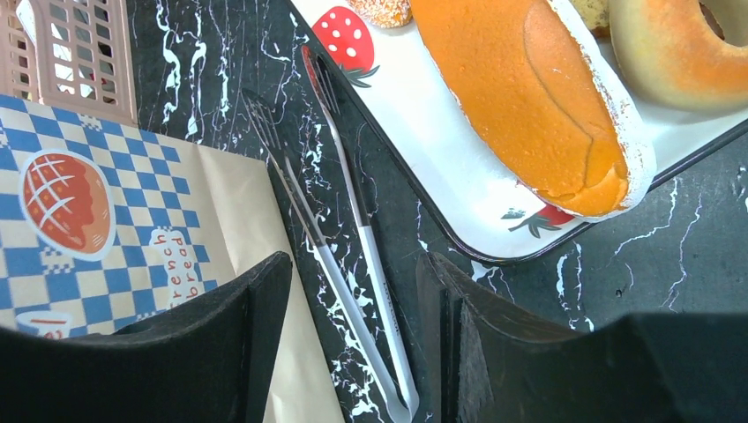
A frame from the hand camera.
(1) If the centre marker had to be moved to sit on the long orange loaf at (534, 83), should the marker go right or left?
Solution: Right
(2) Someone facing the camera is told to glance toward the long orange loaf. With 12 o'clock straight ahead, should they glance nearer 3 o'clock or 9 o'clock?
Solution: 9 o'clock
